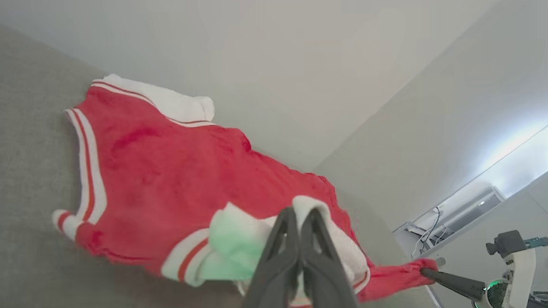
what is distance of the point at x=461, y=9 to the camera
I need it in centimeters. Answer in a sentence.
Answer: From where the picture was taken, the point at x=461, y=9 is about 65.9cm away.
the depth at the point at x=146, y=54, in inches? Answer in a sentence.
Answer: The point at x=146, y=54 is at a depth of 21.9in.
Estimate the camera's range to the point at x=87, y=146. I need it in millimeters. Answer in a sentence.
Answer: Seen from the camera, the point at x=87, y=146 lies at a depth of 261mm.
